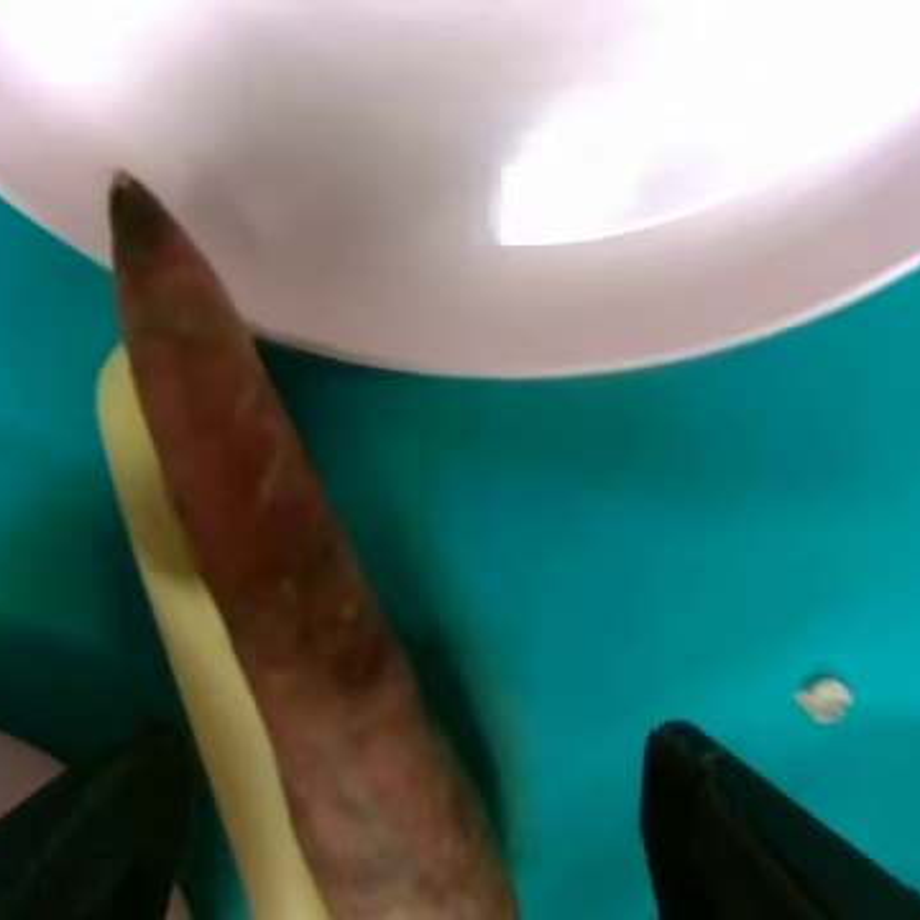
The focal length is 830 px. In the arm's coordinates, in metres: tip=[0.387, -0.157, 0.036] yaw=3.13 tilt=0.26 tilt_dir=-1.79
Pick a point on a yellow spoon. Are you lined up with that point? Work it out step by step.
Yellow spoon: pixel (203, 691)
Where the gripper would land: (410, 722)
Offset right in the picture ≈ -0.029 m
Offset up in the picture ≈ -0.002 m
Picture right, in the arm's axes = (cos(yaw), sin(yaw)) = (cos(3.13), sin(3.13)) = (-1.000, 0.012)
Picture up, in the arm's axes = (-sin(yaw), cos(yaw)) = (-0.012, -1.000)
Move = offset right × picture right + offset up × picture up = -0.029 × (-1.000, 0.012) + (-0.002) × (-0.012, -1.000) = (0.029, 0.002) m
Goal = tip + move = (0.387, -0.157) + (0.029, 0.002) = (0.416, -0.155) m
Length of the move = √(0.029² + 0.002²) = 0.029 m
Lined up (within 0.02 m)? 0.029 ≥ 0.02, so no
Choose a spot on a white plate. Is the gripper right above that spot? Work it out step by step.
White plate: pixel (627, 177)
Where the gripper would land: (410, 722)
Offset right in the picture ≈ 0.029 m
Offset up in the picture ≈ 0.068 m
Picture right, in the arm's axes = (cos(yaw), sin(yaw)) = (cos(3.13), sin(3.13)) = (-1.000, 0.012)
Picture up, in the arm's axes = (-sin(yaw), cos(yaw)) = (-0.012, -1.000)
Move = offset right × picture right + offset up × picture up = 0.029 × (-1.000, 0.012) + 0.068 × (-0.012, -1.000) = (-0.030, -0.068) m
Goal = tip + move = (0.387, -0.157) + (-0.030, -0.068) = (0.357, -0.225) m
Length of the move = √((-0.030)² + (-0.068)²) = 0.074 m
Lined up (within 0.02 m)? 0.074 ≥ 0.02, so no
